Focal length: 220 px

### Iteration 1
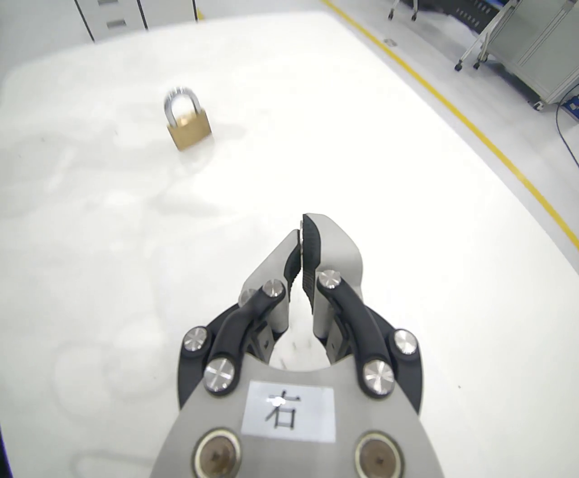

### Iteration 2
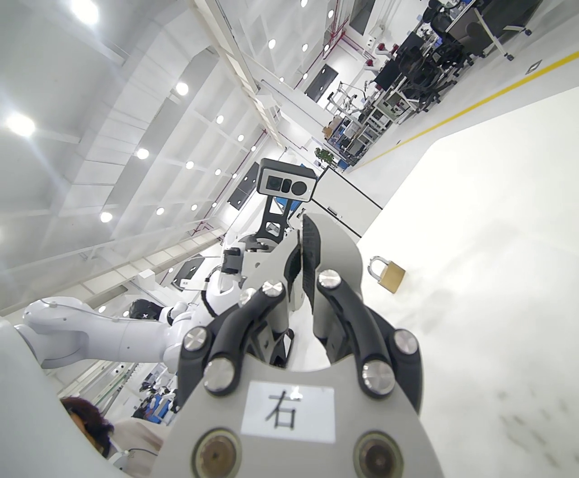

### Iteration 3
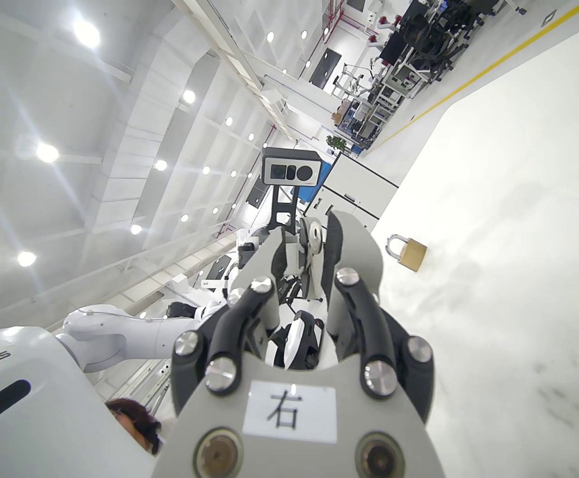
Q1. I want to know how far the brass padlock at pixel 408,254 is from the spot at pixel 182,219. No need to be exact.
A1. I'd say 5570 millimetres.

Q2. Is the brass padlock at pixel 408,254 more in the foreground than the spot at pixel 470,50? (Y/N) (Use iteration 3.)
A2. Y.

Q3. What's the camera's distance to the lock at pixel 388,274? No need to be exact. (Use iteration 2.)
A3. 351 millimetres from the camera.

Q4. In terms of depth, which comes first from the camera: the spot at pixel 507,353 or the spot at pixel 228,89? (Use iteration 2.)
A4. The spot at pixel 507,353, by the look of it.

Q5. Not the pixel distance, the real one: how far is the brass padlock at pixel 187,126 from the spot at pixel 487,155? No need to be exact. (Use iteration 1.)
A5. Roughly 2088 millimetres in a straight line.

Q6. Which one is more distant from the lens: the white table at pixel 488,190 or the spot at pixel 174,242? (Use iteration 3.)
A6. It would be the spot at pixel 174,242.

